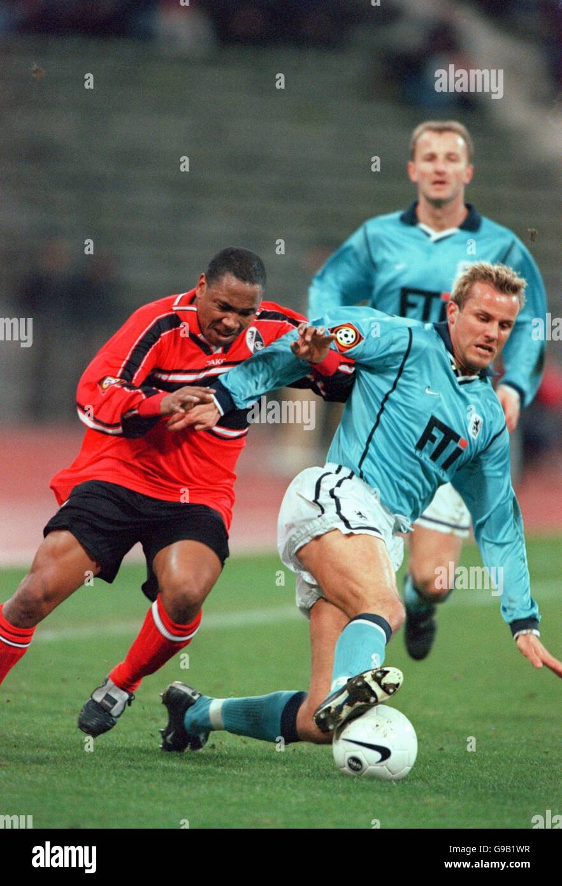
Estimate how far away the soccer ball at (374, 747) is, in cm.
414.1
